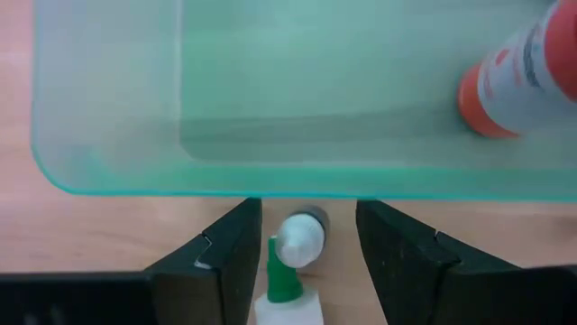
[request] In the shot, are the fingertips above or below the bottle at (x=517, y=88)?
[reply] below
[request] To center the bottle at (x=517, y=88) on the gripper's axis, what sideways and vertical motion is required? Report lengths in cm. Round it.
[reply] 6 to the right; 5 up
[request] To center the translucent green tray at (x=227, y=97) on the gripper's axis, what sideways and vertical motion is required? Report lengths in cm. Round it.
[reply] 4 to the left; 3 up
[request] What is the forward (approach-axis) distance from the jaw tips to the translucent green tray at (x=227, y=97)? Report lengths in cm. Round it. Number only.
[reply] 6
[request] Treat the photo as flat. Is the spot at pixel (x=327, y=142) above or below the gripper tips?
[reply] above
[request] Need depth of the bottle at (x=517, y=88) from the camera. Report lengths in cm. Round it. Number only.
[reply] 8
